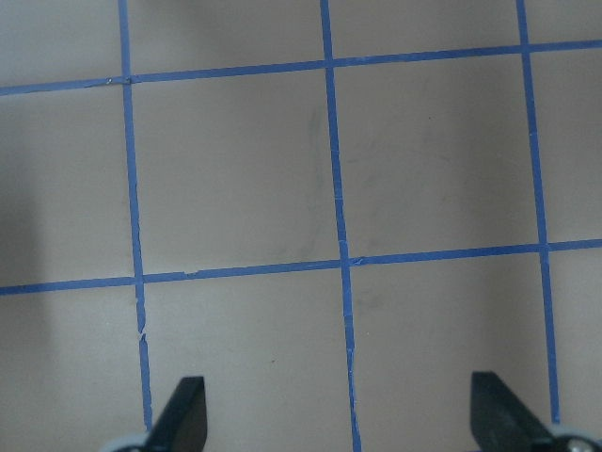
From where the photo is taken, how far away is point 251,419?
51.4 cm

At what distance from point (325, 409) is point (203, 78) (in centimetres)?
41.7

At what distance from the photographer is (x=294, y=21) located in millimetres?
521

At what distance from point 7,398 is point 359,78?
1.851 ft

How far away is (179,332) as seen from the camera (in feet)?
1.690

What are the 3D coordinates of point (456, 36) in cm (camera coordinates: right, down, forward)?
(18.4, -22.9, 52.1)

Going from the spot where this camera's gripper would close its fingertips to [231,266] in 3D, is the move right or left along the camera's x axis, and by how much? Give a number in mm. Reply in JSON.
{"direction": "left", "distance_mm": 96}

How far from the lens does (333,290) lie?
0.517m

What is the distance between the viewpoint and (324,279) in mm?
517

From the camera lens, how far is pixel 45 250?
517 mm

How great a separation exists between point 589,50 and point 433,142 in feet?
0.718

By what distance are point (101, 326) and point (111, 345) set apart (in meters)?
0.025

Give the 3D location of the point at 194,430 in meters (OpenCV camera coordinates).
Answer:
(-0.033, 0.061, 0.132)

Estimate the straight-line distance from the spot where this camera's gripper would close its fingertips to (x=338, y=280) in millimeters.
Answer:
358

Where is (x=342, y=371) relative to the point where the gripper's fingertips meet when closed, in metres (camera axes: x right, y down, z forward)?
(0.036, 0.112, 0.355)

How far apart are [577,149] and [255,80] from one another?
1.286ft

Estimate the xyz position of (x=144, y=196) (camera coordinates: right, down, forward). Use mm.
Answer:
(-187, -37, 518)

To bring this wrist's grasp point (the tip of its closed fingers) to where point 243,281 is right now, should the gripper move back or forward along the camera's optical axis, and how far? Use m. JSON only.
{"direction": "forward", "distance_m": 0.356}

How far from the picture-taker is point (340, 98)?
520 millimetres

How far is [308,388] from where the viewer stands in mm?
515

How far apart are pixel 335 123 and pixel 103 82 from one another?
280 millimetres

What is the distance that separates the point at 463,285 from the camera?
1.695 ft
